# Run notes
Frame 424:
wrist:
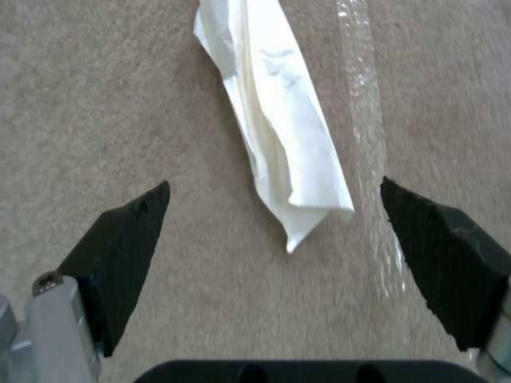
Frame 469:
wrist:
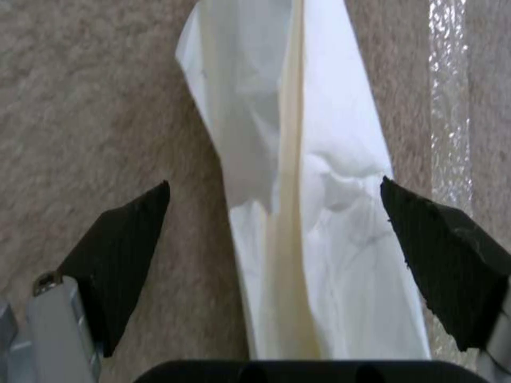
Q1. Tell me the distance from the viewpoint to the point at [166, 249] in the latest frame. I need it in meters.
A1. 0.113

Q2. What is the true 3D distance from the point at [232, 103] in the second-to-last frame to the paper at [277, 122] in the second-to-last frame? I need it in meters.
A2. 0.046

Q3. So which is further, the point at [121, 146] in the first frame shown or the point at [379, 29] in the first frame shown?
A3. point at [379, 29] in the first frame shown

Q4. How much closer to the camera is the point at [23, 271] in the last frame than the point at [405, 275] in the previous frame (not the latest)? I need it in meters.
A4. 0.196

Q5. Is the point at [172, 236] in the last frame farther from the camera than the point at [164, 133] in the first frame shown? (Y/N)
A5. N

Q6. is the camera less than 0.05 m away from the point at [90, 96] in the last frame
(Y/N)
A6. N

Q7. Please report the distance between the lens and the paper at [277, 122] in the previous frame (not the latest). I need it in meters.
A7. 0.245

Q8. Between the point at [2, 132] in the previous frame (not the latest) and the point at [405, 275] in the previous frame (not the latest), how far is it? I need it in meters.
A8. 0.427

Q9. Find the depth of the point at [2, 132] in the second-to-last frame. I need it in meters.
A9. 0.247

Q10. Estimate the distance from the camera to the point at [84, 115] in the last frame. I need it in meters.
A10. 0.103

